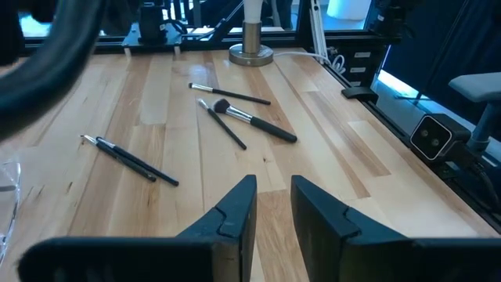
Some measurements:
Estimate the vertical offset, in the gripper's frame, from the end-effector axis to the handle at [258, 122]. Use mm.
The gripper's vertical error to the handle at [258, 122], expressed in its own frame, is 38 mm down.
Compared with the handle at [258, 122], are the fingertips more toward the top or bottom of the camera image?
The fingertips are closer to the bottom edge than the handle at [258, 122].
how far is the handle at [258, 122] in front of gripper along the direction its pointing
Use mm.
The fingertips would draw level with the handle at [258, 122] after a forward move of 247 mm.
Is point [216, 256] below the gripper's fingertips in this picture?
Yes.
